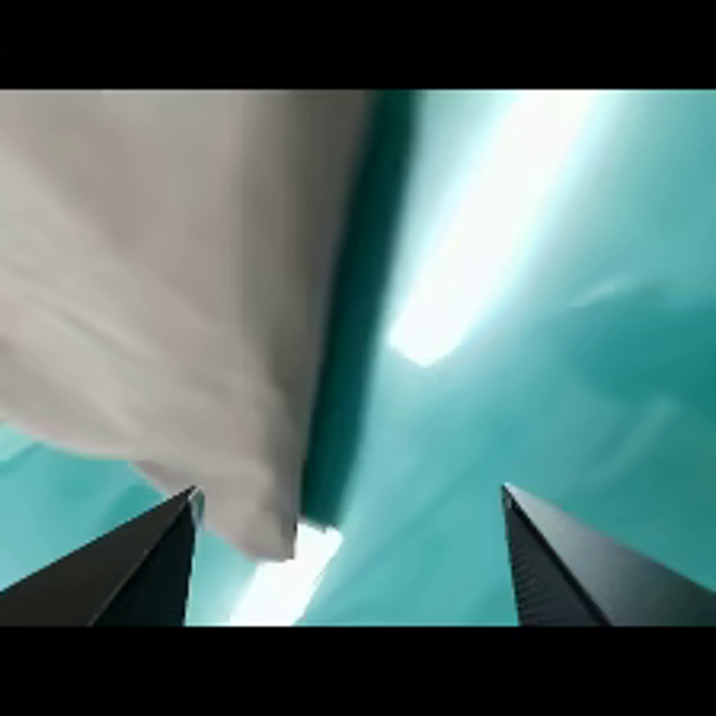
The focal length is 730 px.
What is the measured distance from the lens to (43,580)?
117mm

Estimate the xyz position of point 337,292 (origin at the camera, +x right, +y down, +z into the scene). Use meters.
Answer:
(0.008, -0.032, 0.220)

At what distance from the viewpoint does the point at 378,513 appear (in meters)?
0.244

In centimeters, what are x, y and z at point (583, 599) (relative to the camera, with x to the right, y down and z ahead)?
(4.8, 3.6, 13.0)

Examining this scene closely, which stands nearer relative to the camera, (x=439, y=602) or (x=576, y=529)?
(x=576, y=529)

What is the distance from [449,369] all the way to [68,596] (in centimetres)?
12.9

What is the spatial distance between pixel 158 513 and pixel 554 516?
0.268 ft

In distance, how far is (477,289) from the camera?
7.64 inches

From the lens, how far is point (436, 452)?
221 millimetres

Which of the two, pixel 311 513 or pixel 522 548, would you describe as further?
pixel 311 513

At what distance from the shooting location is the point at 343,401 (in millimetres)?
235

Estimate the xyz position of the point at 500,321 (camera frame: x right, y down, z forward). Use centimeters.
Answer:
(5.0, -2.0, 19.3)

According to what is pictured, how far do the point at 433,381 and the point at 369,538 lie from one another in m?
0.068

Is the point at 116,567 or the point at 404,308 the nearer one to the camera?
the point at 116,567

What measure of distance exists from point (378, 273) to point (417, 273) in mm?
12

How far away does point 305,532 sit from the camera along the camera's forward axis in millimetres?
269

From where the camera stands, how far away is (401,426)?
0.739 feet

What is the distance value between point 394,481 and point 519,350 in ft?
0.210

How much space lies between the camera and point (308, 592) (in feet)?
0.922

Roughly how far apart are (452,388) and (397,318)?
26 millimetres

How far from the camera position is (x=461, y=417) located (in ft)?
0.693
